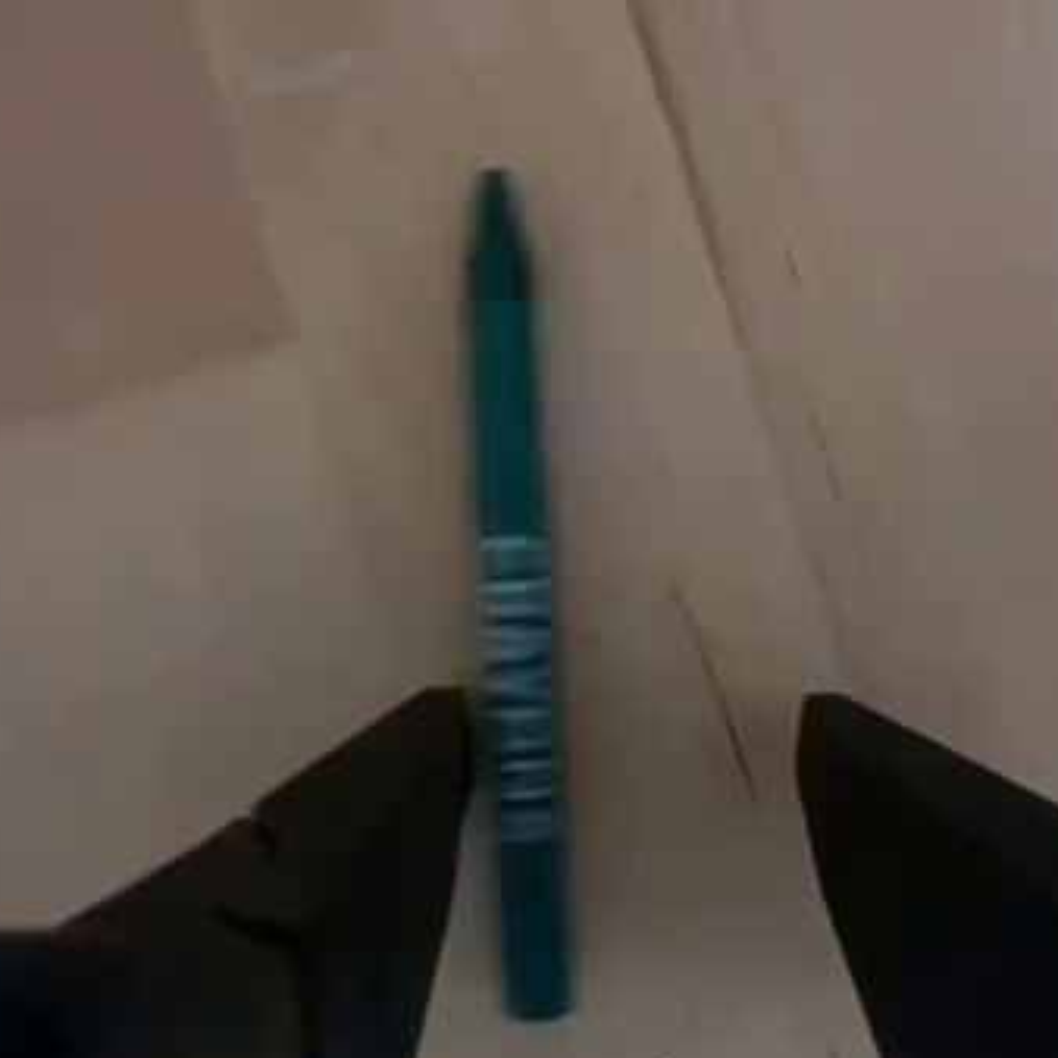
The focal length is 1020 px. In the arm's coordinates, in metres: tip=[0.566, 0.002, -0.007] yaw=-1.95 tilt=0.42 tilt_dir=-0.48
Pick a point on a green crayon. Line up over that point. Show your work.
Green crayon: pixel (511, 596)
Spot straight below the gripper: (650, 750)
Gap right in the picture ≈ -0.015 m
Gap up in the picture ≈ 0.016 m
Picture right, in the arm's axes = (cos(yaw), sin(yaw)) = (cos(-1.95), sin(-1.95)) = (-0.370, -0.929)
Picture up, in the arm's axes = (-sin(yaw), cos(yaw)) = (0.929, -0.370)
Move = gap right × picture right + gap up × picture up = -0.015 × (-0.370, -0.929) + 0.016 × (0.929, -0.370) = (0.020, 0.008) m
Goal = tip + move = (0.566, 0.002) + (0.020, 0.008) = (0.586, 0.010) m
Distance to move = √(0.020² + 0.008²) = 0.022 m
Lined up before moving (within 0.02 m)? 0.022 ≥ 0.02, so no
